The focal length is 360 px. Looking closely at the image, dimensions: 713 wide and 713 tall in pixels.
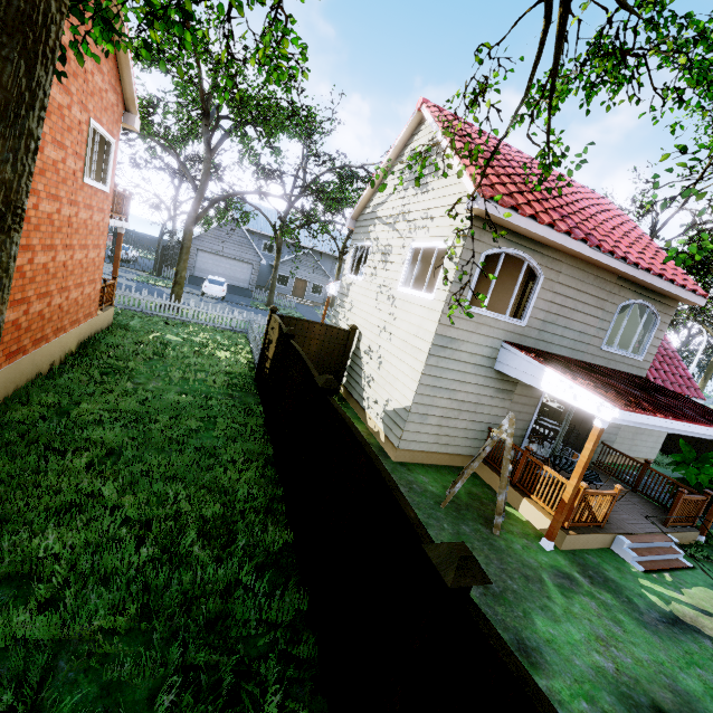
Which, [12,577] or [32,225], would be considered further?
[32,225]

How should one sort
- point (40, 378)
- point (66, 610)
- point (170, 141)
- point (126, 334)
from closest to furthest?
point (66, 610), point (40, 378), point (126, 334), point (170, 141)

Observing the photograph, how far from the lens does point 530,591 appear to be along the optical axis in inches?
230

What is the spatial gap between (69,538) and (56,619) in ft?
3.21

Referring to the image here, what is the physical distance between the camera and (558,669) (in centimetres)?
461

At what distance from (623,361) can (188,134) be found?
76.2 feet

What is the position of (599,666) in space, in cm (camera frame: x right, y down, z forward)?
(328, 419, 483)

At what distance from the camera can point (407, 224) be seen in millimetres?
10615

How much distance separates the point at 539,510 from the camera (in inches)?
308

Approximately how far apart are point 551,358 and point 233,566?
8156 mm

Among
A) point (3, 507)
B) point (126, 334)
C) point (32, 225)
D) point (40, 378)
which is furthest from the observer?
point (126, 334)

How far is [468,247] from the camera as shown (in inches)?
313

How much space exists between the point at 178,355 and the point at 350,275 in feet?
23.1

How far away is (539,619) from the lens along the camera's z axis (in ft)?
17.5

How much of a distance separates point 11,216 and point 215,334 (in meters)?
15.5

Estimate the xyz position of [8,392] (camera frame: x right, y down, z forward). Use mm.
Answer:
(-6707, 696, 6892)

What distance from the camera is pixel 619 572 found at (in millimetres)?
7056

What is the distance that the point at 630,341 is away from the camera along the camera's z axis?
11835mm

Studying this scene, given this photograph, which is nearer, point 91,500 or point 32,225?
point 91,500

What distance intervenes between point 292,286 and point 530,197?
3406 cm

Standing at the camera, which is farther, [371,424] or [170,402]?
[371,424]

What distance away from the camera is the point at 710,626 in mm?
6256

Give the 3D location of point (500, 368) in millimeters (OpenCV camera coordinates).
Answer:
(3615, 290, 9000)
